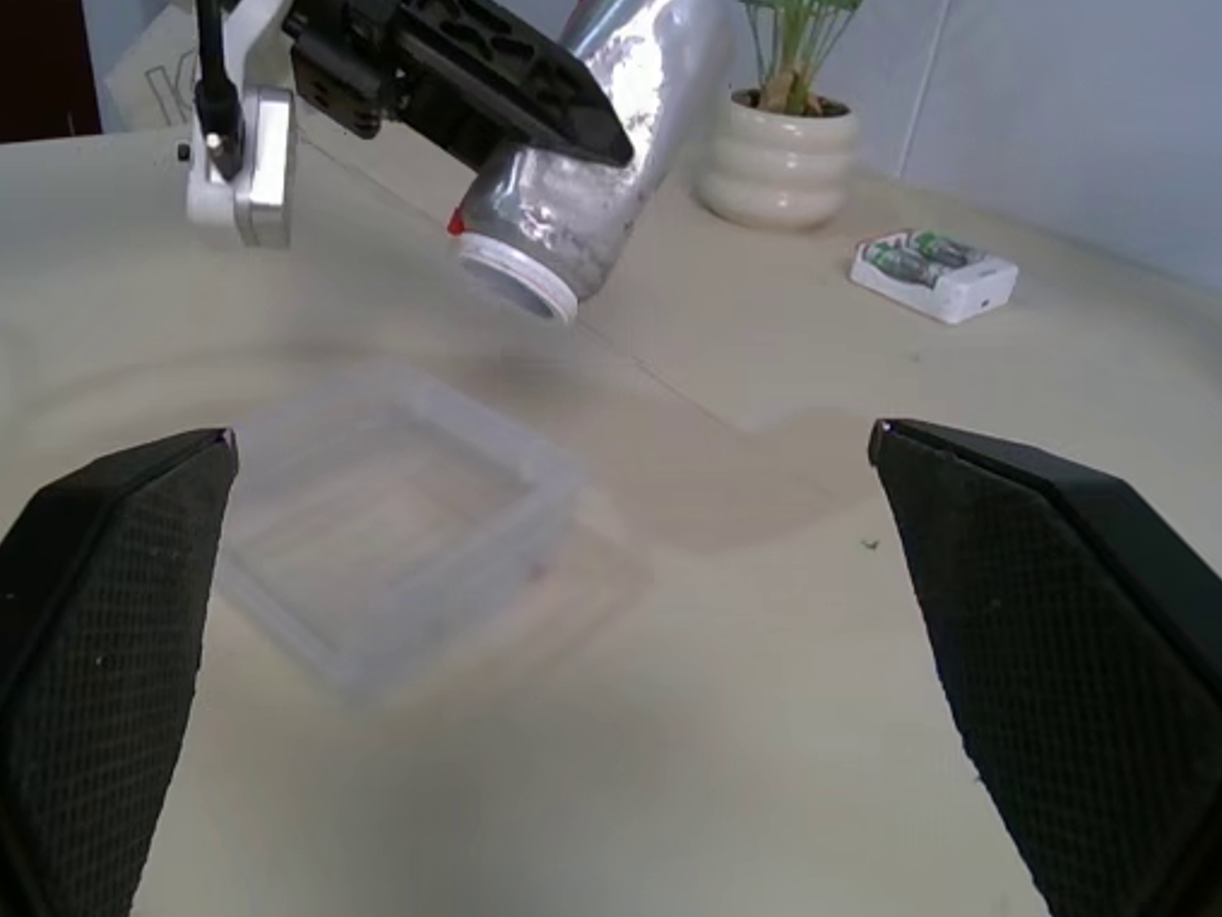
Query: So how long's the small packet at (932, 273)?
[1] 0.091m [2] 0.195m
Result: 1
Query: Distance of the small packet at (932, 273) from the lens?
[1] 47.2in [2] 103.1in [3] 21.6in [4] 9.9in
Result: 3
